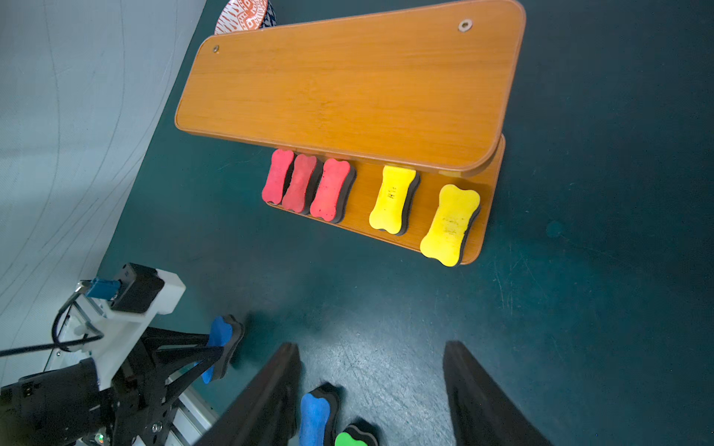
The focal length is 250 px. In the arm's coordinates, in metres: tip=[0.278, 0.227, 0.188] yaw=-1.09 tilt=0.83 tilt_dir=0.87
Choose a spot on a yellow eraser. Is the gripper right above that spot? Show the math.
Yellow eraser: pixel (444, 239)
Where the gripper would land: (436, 324)
Gap right in the image ≈ 0.017 m
Gap up in the image ≈ 0.072 m
Image right, in the arm's axes = (cos(yaw), sin(yaw)) = (cos(-1.09), sin(-1.09)) = (0.462, -0.887)
Image up, in the arm's axes = (-sin(yaw), cos(yaw)) = (0.887, 0.462)
Move = gap right · image right + gap up · image up = 0.017 · (0.462, -0.887) + 0.072 · (0.887, 0.462) = (0.072, 0.018) m
New position = tip + move = (0.278, 0.227) + (0.072, 0.018) = (0.350, 0.245) m
Distance to move = √(0.072² + 0.018²) = 0.074 m
Lined up (within 0.02 m)? 0.074 ≥ 0.02, so no
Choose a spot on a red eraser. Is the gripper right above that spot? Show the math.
Red eraser: pixel (338, 172)
Where the gripper would land: (436, 324)
Gap right in the image ≈ -0.098 m
Gap up in the image ≈ 0.158 m
Image right, in the arm's axes = (cos(yaw), sin(yaw)) = (cos(-1.09), sin(-1.09)) = (0.462, -0.887)
Image up, in the arm's axes = (-sin(yaw), cos(yaw)) = (0.887, 0.462)
Move = gap right · image right + gap up · image up = -0.098 · (0.462, -0.887) + 0.158 · (0.887, 0.462) = (0.095, 0.160) m
New position = tip + move = (0.278, 0.227) + (0.095, 0.160) = (0.373, 0.387) m
Distance to move = √(0.095² + 0.160²) = 0.186 m
Lined up (within 0.02 m)? 0.186 ≥ 0.02, so no
